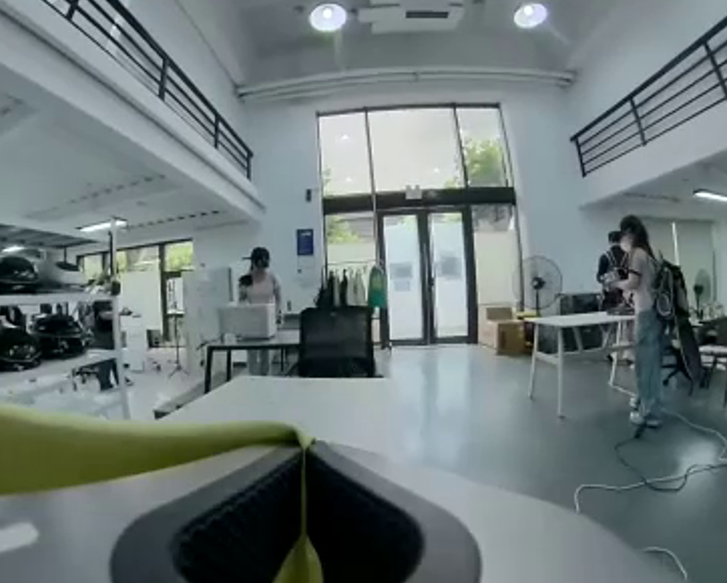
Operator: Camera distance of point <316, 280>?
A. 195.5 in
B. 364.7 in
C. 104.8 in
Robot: A.
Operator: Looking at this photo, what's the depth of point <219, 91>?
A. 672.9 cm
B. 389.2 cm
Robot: B.
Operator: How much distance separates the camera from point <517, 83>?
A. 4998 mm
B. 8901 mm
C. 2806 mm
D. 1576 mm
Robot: A.
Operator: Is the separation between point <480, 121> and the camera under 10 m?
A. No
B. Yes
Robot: B.
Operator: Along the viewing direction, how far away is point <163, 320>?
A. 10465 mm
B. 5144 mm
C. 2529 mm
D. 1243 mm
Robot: B.
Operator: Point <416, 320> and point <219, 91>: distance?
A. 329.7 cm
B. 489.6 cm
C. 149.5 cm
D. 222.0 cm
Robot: B.
